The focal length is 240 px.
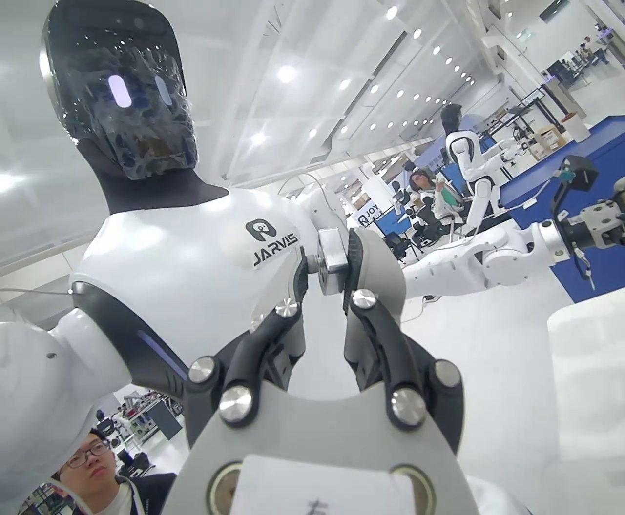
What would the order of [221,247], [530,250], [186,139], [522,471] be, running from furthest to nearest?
[522,471] → [530,250] → [186,139] → [221,247]

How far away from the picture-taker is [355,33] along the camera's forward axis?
4281mm

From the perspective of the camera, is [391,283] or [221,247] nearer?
[391,283]

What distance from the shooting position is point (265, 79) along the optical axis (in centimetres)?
400.9

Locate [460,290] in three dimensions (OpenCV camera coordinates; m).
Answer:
(0.312, 0.100, 0.534)

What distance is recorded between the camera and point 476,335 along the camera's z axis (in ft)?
6.03

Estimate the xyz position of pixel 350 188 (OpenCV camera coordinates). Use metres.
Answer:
(0.846, -1.749, 6.960)

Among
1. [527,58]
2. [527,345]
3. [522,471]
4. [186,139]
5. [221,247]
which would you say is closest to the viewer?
[221,247]

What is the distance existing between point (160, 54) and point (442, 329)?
251.5 cm

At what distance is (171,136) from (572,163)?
59.9 centimetres

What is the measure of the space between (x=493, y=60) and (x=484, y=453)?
9.45 metres

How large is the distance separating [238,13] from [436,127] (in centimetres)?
666.3

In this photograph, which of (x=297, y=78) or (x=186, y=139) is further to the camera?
(x=297, y=78)

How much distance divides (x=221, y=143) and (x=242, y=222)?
5145mm

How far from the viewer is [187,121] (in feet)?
1.01

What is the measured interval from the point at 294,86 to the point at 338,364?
17.759 ft

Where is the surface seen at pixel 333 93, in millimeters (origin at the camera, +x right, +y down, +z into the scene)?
(246, -3601, 5402)

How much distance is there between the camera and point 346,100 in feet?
19.29

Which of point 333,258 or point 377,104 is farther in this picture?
point 377,104

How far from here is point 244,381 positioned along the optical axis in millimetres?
64

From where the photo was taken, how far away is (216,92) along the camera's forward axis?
143.39 inches

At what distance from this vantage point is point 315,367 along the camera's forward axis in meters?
0.30

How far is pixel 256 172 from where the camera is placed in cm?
611.2
